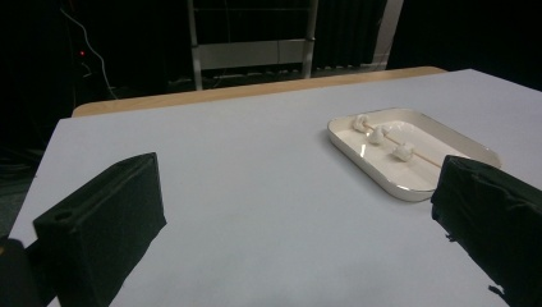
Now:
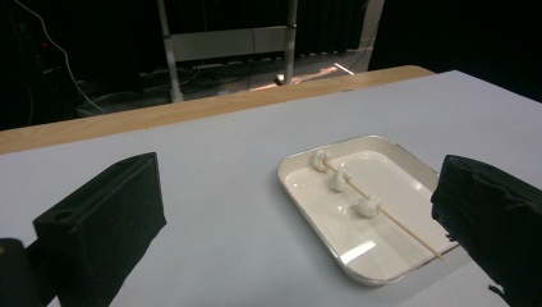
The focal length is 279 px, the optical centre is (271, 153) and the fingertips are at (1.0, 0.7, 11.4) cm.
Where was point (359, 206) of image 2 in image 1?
[397, 150]
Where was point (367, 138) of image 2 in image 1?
[399, 109]
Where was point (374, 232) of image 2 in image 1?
[409, 170]
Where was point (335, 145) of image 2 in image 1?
[372, 114]
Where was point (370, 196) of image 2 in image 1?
[405, 143]
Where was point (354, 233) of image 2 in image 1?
[393, 170]
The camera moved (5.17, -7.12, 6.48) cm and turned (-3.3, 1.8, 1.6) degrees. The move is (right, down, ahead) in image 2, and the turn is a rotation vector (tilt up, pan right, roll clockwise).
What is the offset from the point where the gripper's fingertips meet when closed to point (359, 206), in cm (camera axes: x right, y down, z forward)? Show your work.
Match in image 1: (397, 150)
Lens distortion: small
Without the rotation = (397, 150) rotated by (3.3, -1.8, -1.6) degrees = (387, 131)
Disparity in y = 131 - 206 = -75 px
Pixels from centre = 131 - 153 = -22 px
Depth = (focal length * move down - pixels from centre * move ahead) / disparity = (279 * (-7.12) - (-22) * 6.48) / (-75) = (-1986.48 - (-142.56)) / (-75) = -1843.92 / (-75) = 24.6 cm
Right of the camera = (x - centre x) * depth / focal length = (359 - 271) * 24.6 / 279 = 7.8 cm
Down from the camera = (y - centre y) * depth / focal length = (206 - 153) * 24.6 / 279 = 4.7 cm
From the fingertips = (right, down, depth) - fingertips = (7.8, 4.7, 24.6) - (1.0, 0.7, 11.4) = (6.8, 4.0, 13.2) cm
Would closing now pinch that exact spot? no
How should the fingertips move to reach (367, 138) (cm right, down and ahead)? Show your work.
Match in image 1: (399, 109)
Lens distortion: small
Without the rotation = (399, 109) rotated by (3.3, -1.8, -1.6) degrees = (388, 90)
Disparity in y = 90 - 138 = -48 px
Pixels from centre = 90 - 153 = -63 px
Depth = (focal length * move down - pixels from centre * move ahead) / disparity = (279 * (-7.12) - (-63) * 6.48) / (-48) = (-1986.48 - (-408.24)) / (-48) = -1578.24 / (-48) = 32.9 cm
Right of the camera = (x - centre x) * depth / focal length = (367 - 271) * 32.9 / 279 = 11.3 cm
Down from the camera = (y - centre y) * depth / focal length = (138 - 153) * 32.9 / 279 = -1.8 cm
From the fingertips = (right, down, depth) - fingertips = (11.3, -1.8, 32.9) - (1.0, 0.7, 11.4) = (10.3, -2.5, 21.5) cm
Would closing now pinch that exact spot? no
